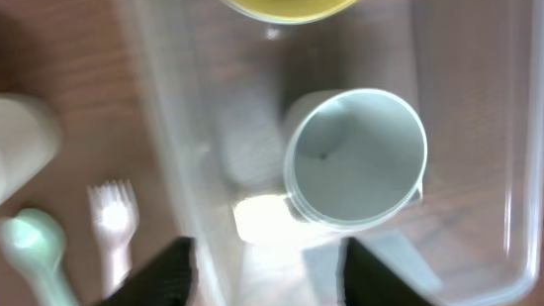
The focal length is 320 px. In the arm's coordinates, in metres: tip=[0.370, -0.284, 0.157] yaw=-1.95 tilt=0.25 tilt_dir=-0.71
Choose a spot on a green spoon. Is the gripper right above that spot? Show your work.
Green spoon: pixel (29, 233)
Where the gripper would land: (243, 137)
Offset right in the picture ≈ -0.169 m
Offset up in the picture ≈ -0.074 m
Picture right, in the arm's axes = (cos(yaw), sin(yaw)) = (cos(-1.95), sin(-1.95)) = (-0.370, -0.929)
Picture up, in the arm's axes = (-sin(yaw), cos(yaw)) = (0.929, -0.370)
Move = offset right × picture right + offset up × picture up = -0.169 × (-0.370, -0.929) + (-0.074) × (0.929, -0.370) = (-0.006, 0.184) m
Target = tip + move = (0.370, -0.284) + (-0.006, 0.184) = (0.364, -0.100) m
Distance to move = √((-0.006)² + 0.184²) = 0.184 m
Lined up (within 0.02 m)? 0.184 ≥ 0.02, so no
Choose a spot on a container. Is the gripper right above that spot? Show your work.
Container: pixel (442, 40)
Where the gripper would land: (243, 137)
Offset right in the picture ≈ 0.152 m
Offset up in the picture ≈ 0.076 m
Picture right, in the arm's axes = (cos(yaw), sin(yaw)) = (cos(-1.95), sin(-1.95)) = (-0.370, -0.929)
Picture up, in the arm's axes = (-sin(yaw), cos(yaw)) = (0.929, -0.370)
Move = offset right × picture right + offset up × picture up = 0.152 × (-0.370, -0.929) + 0.076 × (0.929, -0.370) = (0.014, -0.169) m
Target = tip + move = (0.370, -0.284) + (0.014, -0.169) = (0.384, -0.453) m
Distance to move = √(0.014² + (-0.169)²) = 0.170 m
Lined up (within 0.02 m)? 0.170 ≥ 0.02, so no
